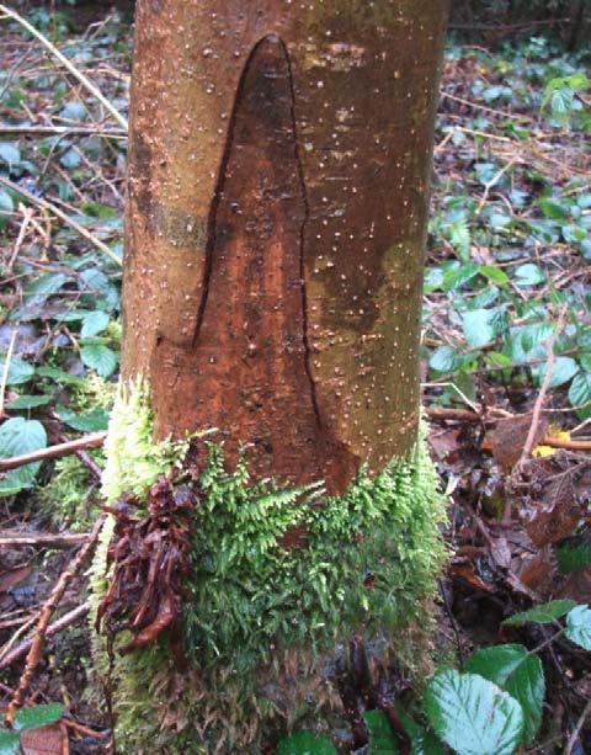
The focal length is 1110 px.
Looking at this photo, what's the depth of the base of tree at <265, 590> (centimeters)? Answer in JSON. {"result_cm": 68.5}
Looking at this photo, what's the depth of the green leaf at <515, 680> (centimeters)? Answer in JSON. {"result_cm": 70.0}
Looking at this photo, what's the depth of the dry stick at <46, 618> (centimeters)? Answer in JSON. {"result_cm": 74.0}
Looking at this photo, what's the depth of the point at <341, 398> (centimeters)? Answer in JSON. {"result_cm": 66.9}
